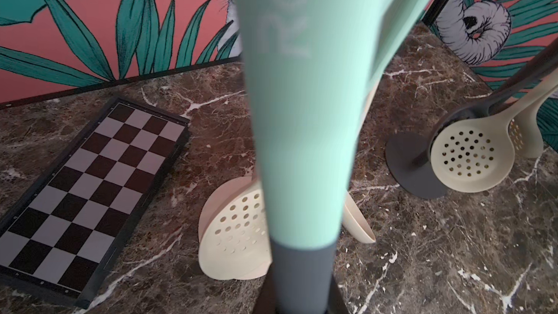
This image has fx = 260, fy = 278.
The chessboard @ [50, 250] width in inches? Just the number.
5.2

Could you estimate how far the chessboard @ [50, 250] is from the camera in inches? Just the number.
11.3

